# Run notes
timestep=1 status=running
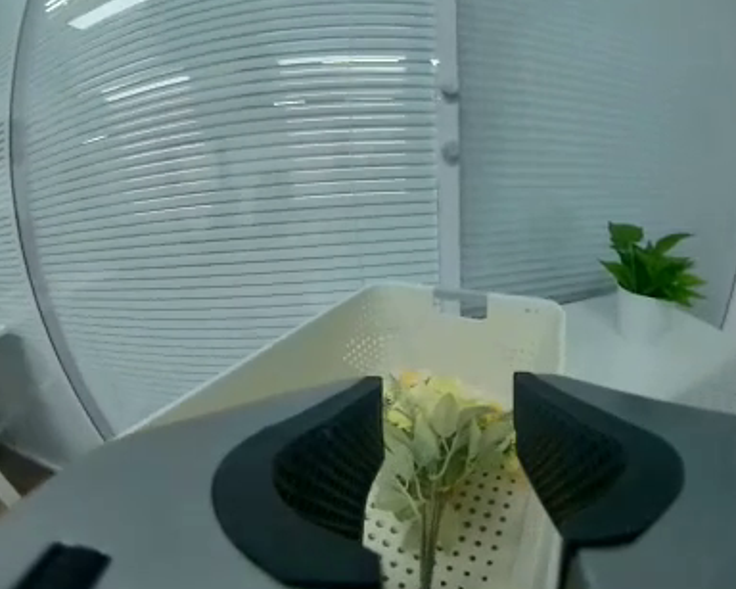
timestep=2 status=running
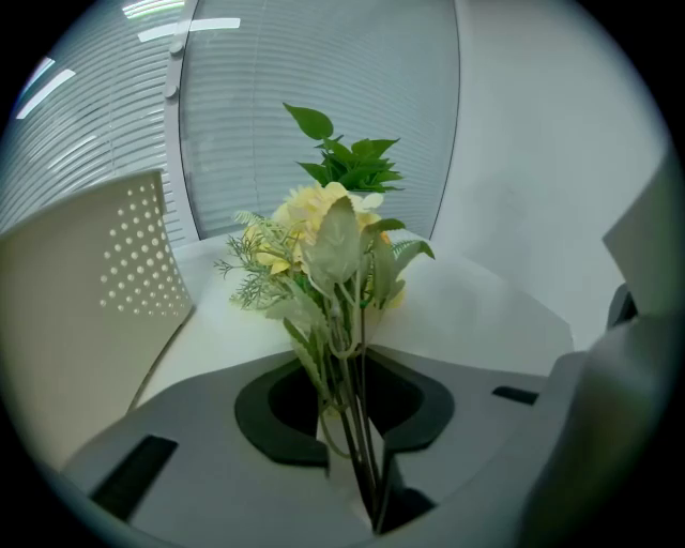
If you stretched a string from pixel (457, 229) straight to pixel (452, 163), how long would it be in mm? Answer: 367 mm
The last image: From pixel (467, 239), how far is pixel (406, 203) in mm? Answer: 435 mm
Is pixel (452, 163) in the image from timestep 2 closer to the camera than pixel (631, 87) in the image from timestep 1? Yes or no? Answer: No
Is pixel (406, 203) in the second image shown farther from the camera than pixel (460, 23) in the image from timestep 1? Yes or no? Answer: Yes
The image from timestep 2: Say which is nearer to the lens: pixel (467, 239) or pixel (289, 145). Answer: Pixel (289, 145)
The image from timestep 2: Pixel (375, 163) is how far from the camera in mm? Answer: 242 mm
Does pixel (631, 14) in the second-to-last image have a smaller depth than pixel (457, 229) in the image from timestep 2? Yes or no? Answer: Yes
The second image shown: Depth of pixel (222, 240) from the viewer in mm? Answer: 286 mm
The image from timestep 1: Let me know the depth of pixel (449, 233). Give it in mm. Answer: 487 mm
